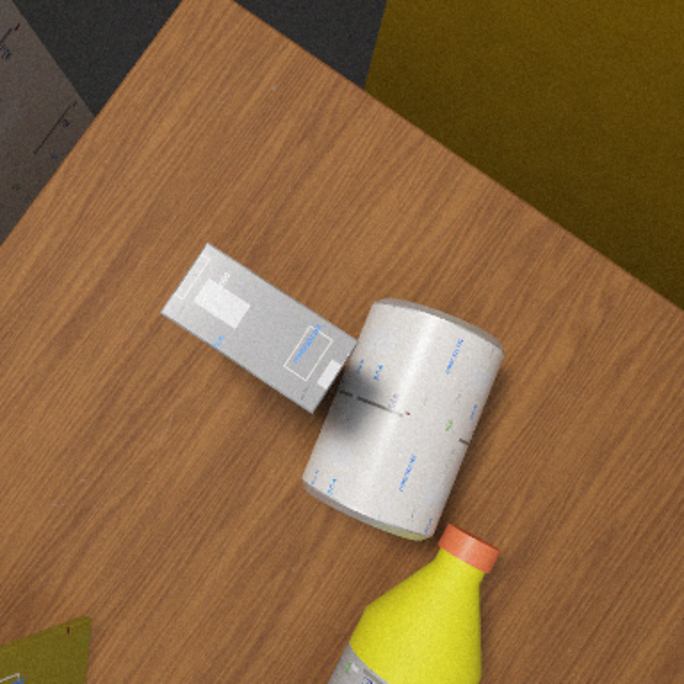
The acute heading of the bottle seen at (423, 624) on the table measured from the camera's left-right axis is 63°.
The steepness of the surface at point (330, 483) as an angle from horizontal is 43°.
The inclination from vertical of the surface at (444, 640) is 63°.
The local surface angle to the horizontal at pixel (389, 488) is 2°.
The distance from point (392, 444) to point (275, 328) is 10.4 cm.
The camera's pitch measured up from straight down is 6°.
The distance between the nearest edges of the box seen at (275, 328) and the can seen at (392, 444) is 0.7 cm.
